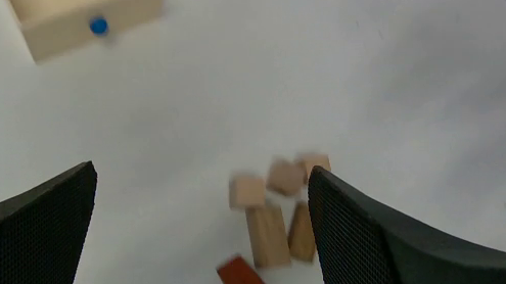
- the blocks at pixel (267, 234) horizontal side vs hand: Right
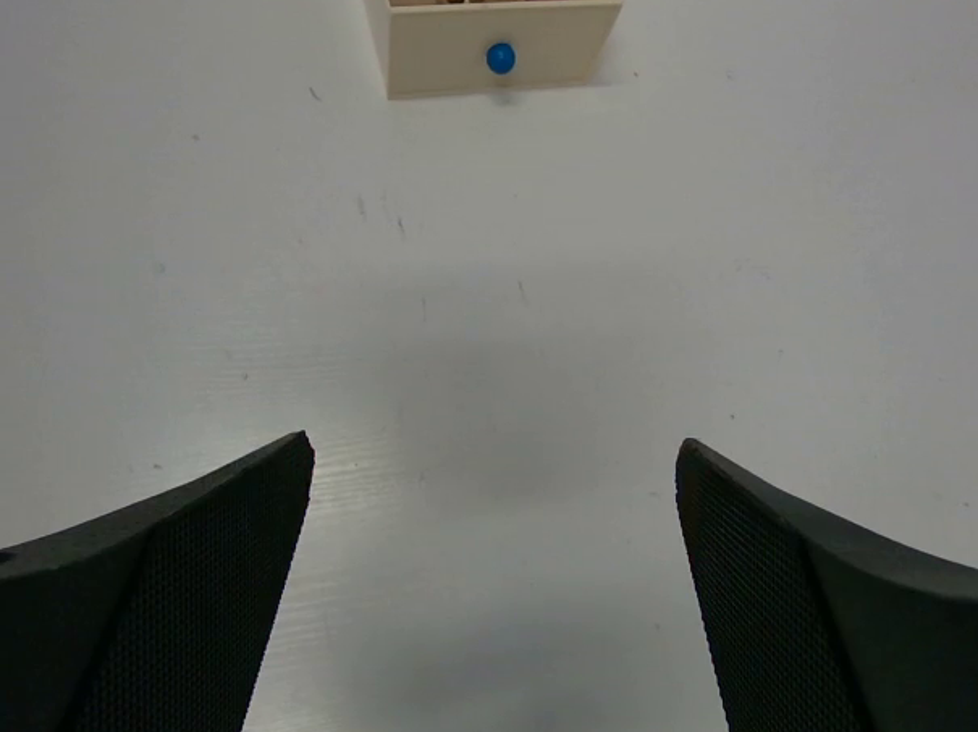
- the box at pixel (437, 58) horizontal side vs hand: Left
